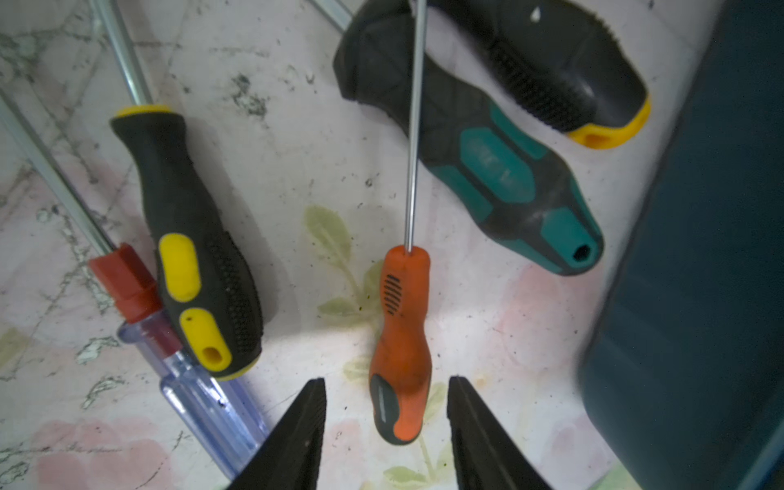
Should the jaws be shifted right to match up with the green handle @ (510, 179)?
Yes
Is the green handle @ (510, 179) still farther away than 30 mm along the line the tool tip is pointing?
No
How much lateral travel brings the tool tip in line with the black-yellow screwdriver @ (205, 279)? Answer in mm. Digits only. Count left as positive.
+57
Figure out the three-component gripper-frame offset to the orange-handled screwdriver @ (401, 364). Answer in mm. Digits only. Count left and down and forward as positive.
(-5, -4, +8)
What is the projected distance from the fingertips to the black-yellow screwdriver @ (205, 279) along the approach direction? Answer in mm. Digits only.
9
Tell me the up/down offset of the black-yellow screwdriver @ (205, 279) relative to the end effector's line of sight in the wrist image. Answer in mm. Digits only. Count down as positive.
-39
